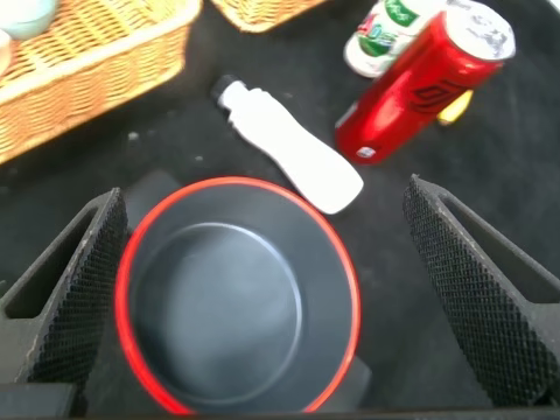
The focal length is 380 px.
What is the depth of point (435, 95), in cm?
27.0
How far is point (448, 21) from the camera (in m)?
0.242
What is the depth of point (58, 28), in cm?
31.8
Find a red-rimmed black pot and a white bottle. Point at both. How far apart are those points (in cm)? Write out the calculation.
Red-rimmed black pot: pixel (237, 307), depth ≈ 28.1 cm
White bottle: pixel (323, 175), depth ≈ 30.9 cm
Difference in the image plane ≈ 12.3 cm
Depth difference = 30.9 − 28.1 = 2.8 cm
Total distance = √(difference in the image plane² + depth difference²) = √(12.3² + 2.8²) = 12.6 cm
